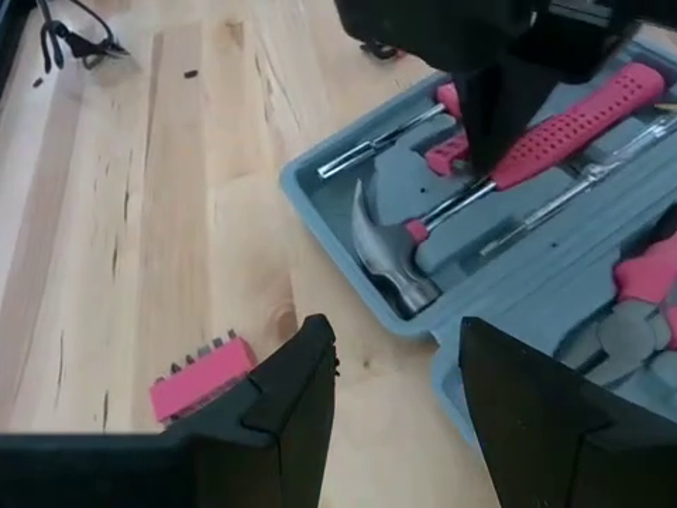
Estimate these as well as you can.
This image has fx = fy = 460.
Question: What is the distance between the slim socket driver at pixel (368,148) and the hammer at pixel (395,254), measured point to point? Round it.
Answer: 7 centimeters

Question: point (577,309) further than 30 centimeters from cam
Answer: no

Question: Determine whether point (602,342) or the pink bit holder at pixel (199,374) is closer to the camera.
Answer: point (602,342)

